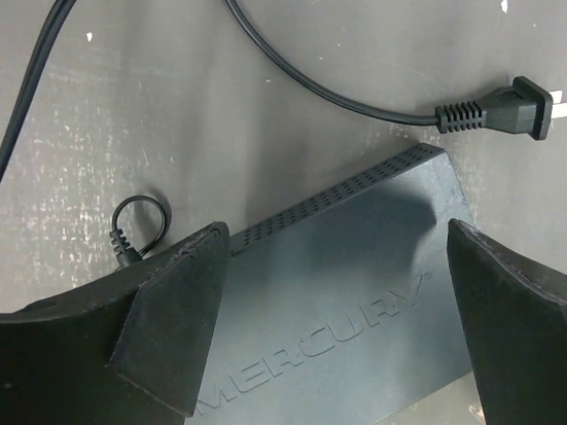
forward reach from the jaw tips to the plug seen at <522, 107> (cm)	4.2
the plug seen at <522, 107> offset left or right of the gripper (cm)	right: 7.2
